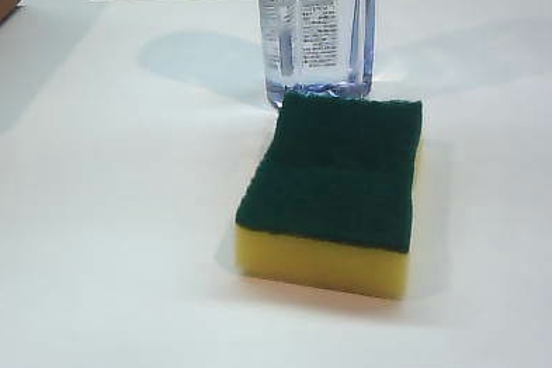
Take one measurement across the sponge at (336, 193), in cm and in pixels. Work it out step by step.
True span: about 6.7 cm
Edges: (249, 185), (411, 200)
Span in the image = sqrt((411 - 249)^2 + (200 - 185)^2) = 163 px
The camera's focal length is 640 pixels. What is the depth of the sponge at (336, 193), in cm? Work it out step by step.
Distance from the camera = focal length * true span / span in the image = 640 * 6.7 / 163 = 26.3 cm
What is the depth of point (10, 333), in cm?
26.3
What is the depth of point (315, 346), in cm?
24.0
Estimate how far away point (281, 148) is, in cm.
29.8
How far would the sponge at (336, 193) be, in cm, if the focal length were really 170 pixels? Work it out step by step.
Distance from the camera = focal length * true span / span in the image = 170 * 6.7 / 163 = 7.0 cm
